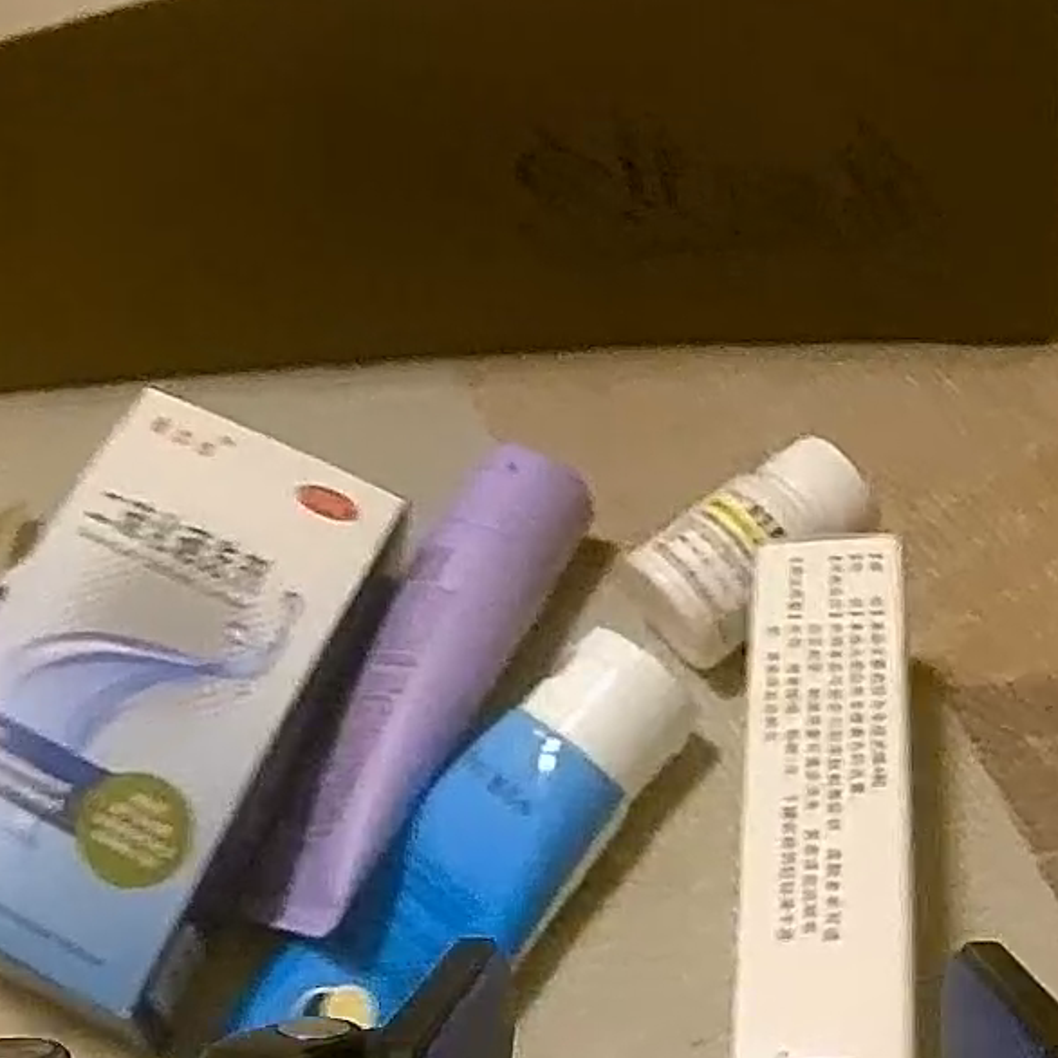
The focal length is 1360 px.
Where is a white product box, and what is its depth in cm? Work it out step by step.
Pixel: (822, 1040)
Edges: (739, 903), (912, 909)
Size in pixels = √((912 - 739)² + (909 - 903)²) = 173 px
Real size ≈ 2.6 cm
Distance = focal length × real size / size in pixels = 1360 × 2.6 / 173 = 20.4 cm
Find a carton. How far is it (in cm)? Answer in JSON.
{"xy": [80, 804], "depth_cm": 22.4}
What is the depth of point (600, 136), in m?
0.280
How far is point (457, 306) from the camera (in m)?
0.330
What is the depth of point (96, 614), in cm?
24.0
